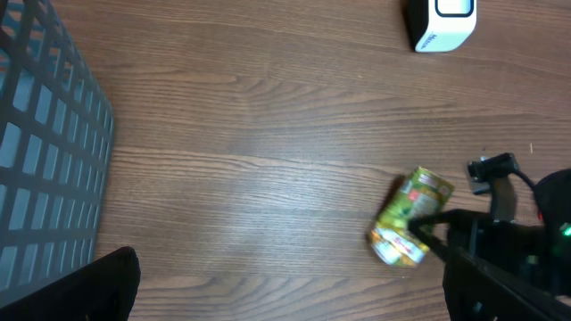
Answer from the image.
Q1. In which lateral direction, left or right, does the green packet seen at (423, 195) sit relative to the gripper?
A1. right

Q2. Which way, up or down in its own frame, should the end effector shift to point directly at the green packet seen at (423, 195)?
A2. down

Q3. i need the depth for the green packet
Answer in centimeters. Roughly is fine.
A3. 40 centimetres

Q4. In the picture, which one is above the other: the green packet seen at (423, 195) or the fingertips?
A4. the green packet seen at (423, 195)

